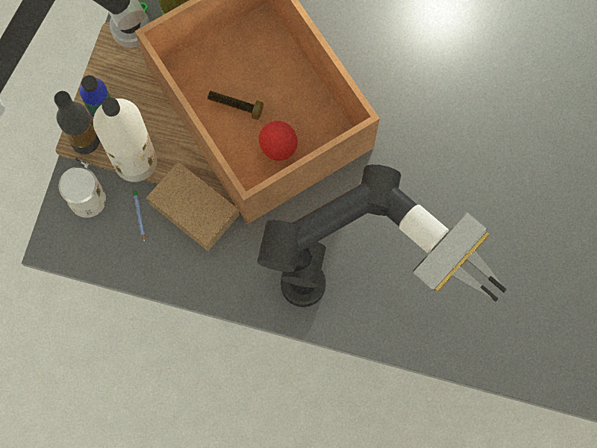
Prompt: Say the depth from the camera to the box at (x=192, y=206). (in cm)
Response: 219 centimetres

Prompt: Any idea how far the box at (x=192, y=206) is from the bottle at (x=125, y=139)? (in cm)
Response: 23 centimetres

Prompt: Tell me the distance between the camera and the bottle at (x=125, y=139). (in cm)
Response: 203 centimetres

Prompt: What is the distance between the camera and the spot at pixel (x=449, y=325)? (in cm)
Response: 218 centimetres

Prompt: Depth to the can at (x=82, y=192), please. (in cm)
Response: 214 centimetres

